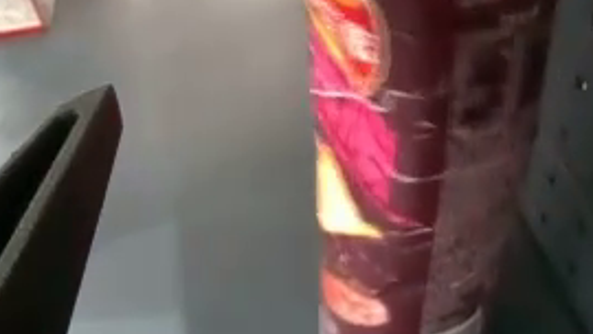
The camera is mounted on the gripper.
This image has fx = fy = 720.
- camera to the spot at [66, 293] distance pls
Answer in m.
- 0.103 m
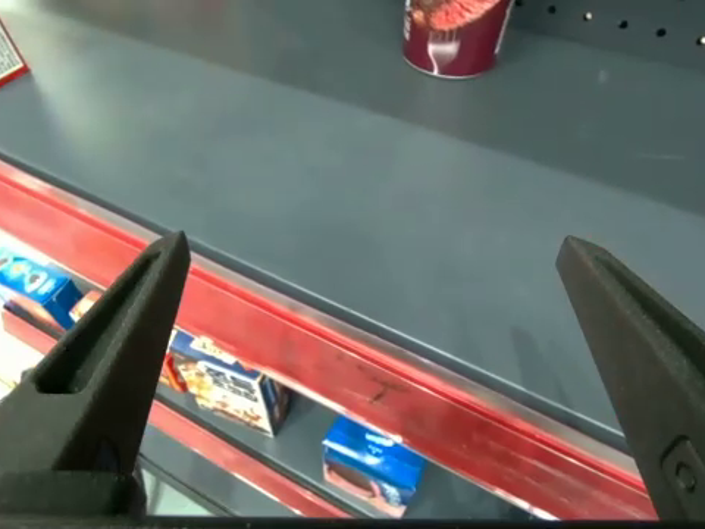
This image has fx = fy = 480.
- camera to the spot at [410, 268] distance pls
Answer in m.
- 0.247 m
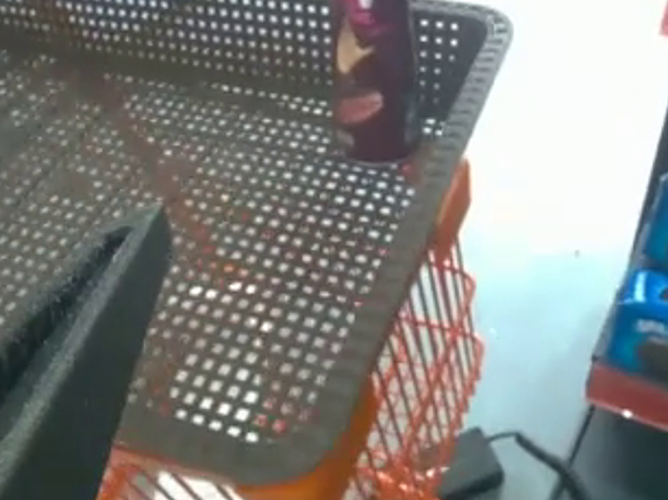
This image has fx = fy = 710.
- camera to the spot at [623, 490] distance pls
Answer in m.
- 1.000 m
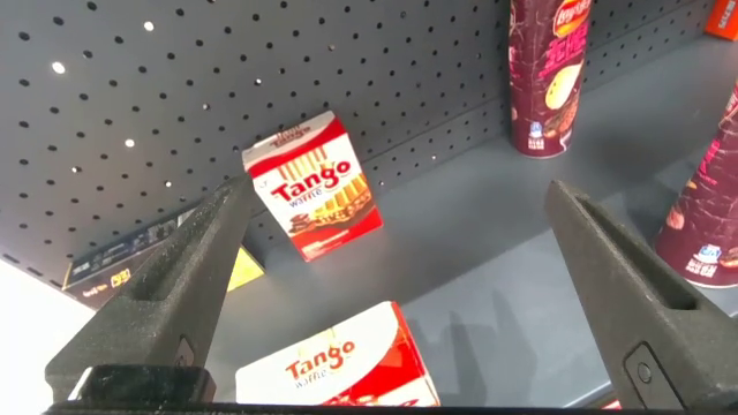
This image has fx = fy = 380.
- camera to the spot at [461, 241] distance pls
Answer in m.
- 0.392 m
